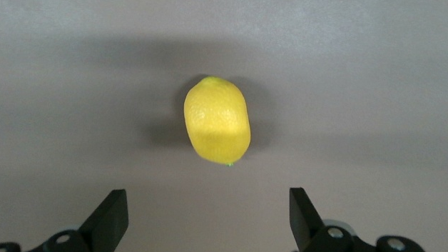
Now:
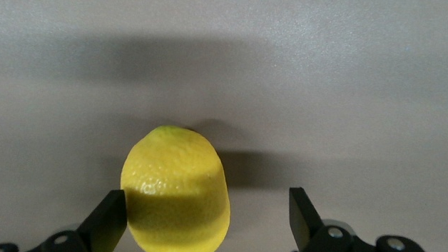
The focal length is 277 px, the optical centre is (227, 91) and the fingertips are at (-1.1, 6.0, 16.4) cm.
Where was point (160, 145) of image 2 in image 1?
[210, 87]
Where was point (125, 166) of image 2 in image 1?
[187, 100]
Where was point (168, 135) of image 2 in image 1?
[214, 81]
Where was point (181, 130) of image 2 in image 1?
[221, 80]
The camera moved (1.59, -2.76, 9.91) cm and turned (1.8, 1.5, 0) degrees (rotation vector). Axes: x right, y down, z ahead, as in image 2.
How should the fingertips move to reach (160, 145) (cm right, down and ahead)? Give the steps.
Match in image 1: (210, 87)
Lens distortion: small
With the camera's turn undone = (210, 87) rotated by (-1.8, -1.5, 0) degrees = (203, 96)
Shift in y = 96 - 145 = -49 px
Pixels from centre = 96 - 91 = 5 px
Depth = (focal length · move down - pixels from centre · move ahead) / shift = (277 · (-2.76) - 5 · 9.91) / (-49) = (-764.52 - 49.55) / (-49) = -814.07 / (-49) = 16.6 cm
Right of the camera = (x - centre x) · depth / focal length = (160 - 227) · 16.6 / 277 = -4.0 cm
Down from the camera = (y - centre y) · depth / focal length = (145 - 91) · 16.6 / 277 = 3.2 cm
Offset = (right, down, depth) - fingertips = (-4.0, 3.2, 16.6) - (-1.1, 6.0, 16.4) = (-2.9, -2.8, 0.2) cm
Would closing now pinch that exact spot? no
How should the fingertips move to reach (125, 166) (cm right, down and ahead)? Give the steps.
Match in image 1: (187, 100)
Lens distortion: small
With the camera's turn undone = (187, 100) rotated by (-1.8, -1.5, 0) degrees = (179, 109)
Shift in y = 109 - 166 = -57 px
Pixels from centre = 109 - 91 = 18 px
Depth = (focal length · move down - pixels from centre · move ahead) / shift = (277 · (-2.76) - 18 · 9.91) / (-57) = (-764.52 - 178.38) / (-57) = -942.9 / (-57) = 16.5 cm
Right of the camera = (x - centre x) · depth / focal length = (125 - 227) · 16.5 / 277 = -6.1 cm
Down from the camera = (y - centre y) · depth / focal length = (166 - 91) · 16.5 / 277 = 4.5 cm
Offset = (right, down, depth) - fingertips = (-6.1, 4.5, 16.5) - (-1.1, 6.0, 16.4) = (-5.0, -1.5, 0.1) cm
Would closing now pinch that exact spot? maybe
